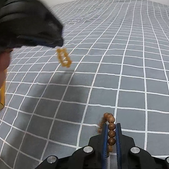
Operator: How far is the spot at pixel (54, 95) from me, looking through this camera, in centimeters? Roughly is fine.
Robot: 22 cm
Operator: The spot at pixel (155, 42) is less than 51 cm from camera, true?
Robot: yes
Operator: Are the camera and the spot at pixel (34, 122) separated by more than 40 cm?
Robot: no
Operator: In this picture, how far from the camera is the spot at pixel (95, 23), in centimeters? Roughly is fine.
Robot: 52 cm
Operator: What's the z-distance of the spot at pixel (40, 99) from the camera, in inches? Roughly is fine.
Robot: 9 in
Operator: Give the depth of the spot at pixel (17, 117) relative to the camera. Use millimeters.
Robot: 206 mm
